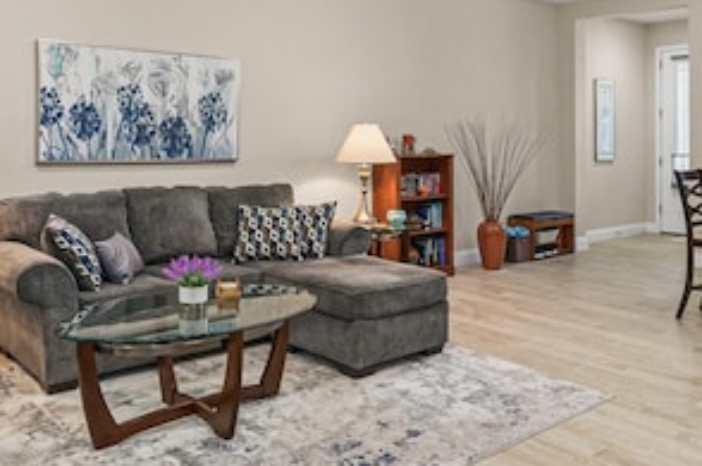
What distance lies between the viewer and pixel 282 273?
4.28 meters

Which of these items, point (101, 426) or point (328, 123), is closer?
point (101, 426)

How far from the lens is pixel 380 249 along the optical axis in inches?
236

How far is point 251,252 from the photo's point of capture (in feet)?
15.4

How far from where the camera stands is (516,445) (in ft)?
10.3

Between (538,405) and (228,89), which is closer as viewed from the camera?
(538,405)

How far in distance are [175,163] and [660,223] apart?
7066mm

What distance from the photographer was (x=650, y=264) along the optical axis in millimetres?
7418

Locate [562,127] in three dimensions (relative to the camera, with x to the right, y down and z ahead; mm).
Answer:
(2299, -1188, 8159)

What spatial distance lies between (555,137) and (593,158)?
78 cm

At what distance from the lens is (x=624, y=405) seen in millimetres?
3621

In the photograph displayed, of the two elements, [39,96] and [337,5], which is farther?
[337,5]

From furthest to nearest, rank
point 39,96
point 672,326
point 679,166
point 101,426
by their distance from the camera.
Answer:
point 679,166, point 672,326, point 39,96, point 101,426

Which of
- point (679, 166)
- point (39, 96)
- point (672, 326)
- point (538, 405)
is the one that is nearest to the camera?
point (538, 405)

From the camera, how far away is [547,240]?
7707 millimetres

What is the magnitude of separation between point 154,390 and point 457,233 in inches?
162

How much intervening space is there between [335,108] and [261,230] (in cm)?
165

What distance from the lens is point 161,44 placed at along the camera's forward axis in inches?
187

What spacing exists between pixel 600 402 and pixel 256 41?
3.34m

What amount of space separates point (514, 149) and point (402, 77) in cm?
181

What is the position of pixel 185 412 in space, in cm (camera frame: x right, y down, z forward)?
(-72, 76, 319)

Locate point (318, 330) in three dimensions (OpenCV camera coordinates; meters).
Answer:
(-0.19, 0.52, 4.06)

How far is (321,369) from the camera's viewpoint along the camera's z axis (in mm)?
4006
